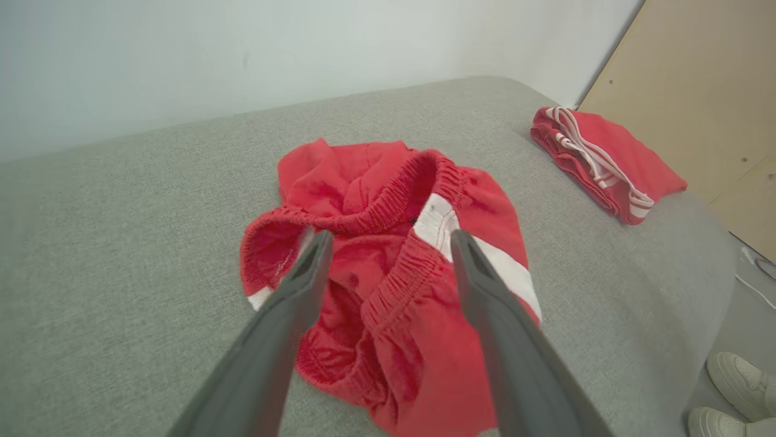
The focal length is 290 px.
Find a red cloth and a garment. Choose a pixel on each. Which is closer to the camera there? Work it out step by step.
Red cloth: at (626, 178), depth ~ 31.6 cm
Garment: at (389, 354), depth ~ 13.6 cm
Comparison: 13.6 < 31.6
Answer: garment
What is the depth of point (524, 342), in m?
0.067
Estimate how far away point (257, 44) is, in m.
0.437
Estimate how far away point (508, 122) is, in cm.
41.9
